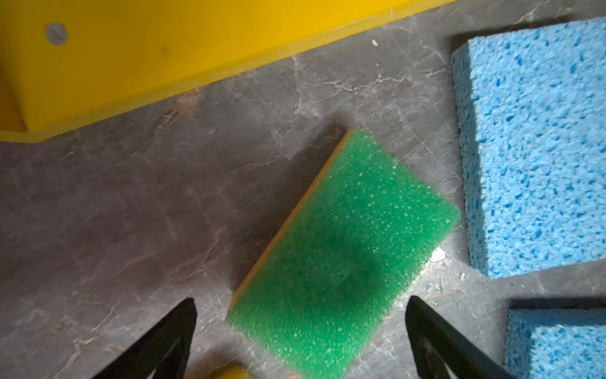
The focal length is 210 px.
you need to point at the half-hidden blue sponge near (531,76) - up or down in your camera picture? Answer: Looks like up.
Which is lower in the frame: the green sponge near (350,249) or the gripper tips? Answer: The gripper tips are lower in the frame.
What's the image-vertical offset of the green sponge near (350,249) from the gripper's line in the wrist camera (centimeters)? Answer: 1.0 centimeters up relative to the gripper axis.
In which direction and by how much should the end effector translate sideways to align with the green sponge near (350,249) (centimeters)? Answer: 2.7 centimeters right.
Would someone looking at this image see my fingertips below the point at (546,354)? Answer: No.
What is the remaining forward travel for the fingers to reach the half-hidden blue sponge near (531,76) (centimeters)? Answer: 5.7 centimeters forward.
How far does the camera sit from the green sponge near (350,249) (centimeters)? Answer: It's about 11.3 centimeters away.
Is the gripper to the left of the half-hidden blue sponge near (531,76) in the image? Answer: Yes.
